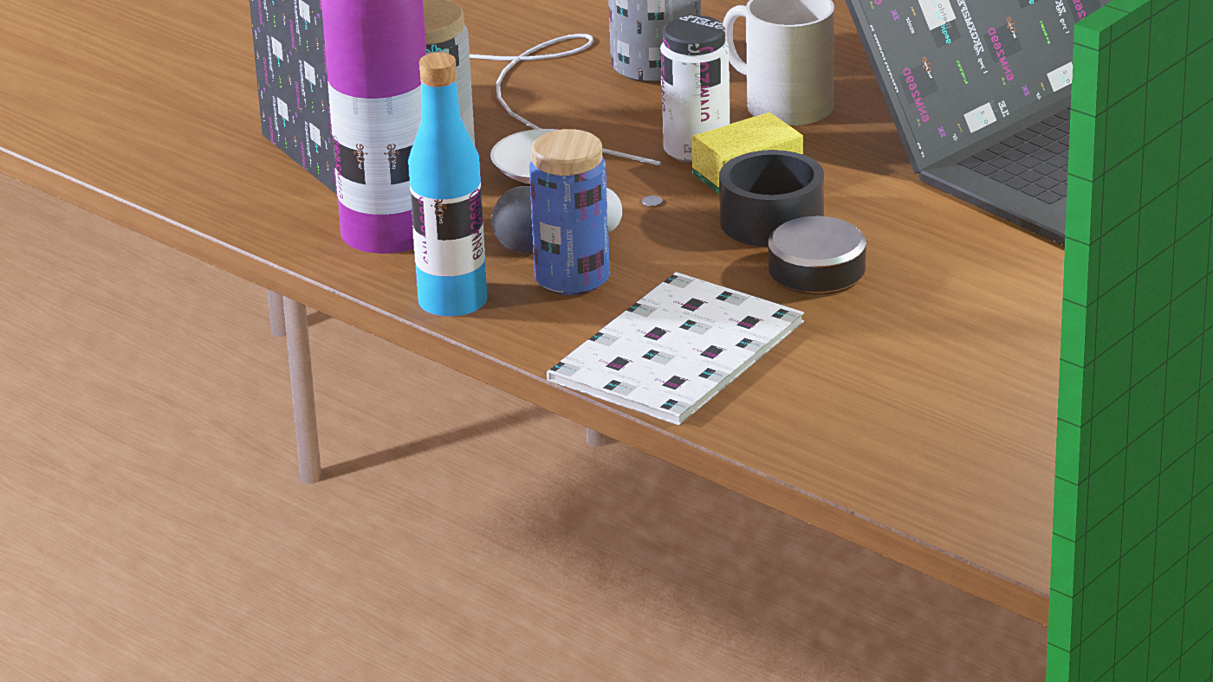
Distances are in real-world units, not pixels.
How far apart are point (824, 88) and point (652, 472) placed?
49.96 inches

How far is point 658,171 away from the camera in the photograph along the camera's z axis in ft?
10.258

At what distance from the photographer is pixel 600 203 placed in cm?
290.1

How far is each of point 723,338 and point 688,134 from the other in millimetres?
327

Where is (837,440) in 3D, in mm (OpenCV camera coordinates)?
(186, 80, 2727)

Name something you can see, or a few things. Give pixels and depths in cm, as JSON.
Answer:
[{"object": "jar", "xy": [569, 212], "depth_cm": 288.9}, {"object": "bottle", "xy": [446, 198], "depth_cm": 285.5}]

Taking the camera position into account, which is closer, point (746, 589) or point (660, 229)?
point (660, 229)

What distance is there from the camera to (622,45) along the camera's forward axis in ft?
10.723

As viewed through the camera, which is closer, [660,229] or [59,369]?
[660,229]

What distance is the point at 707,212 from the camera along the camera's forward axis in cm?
305.7

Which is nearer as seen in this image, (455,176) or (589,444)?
(455,176)

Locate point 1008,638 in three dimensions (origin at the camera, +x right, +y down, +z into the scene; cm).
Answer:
(48.3, 35.7, 405.0)

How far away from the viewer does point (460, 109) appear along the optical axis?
3.111 meters

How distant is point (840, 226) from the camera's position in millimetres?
2956

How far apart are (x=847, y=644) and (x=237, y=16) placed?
3.737 ft

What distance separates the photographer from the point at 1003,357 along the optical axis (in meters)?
2.828

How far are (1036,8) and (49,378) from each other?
1.888m

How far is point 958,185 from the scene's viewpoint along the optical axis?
306.0 cm
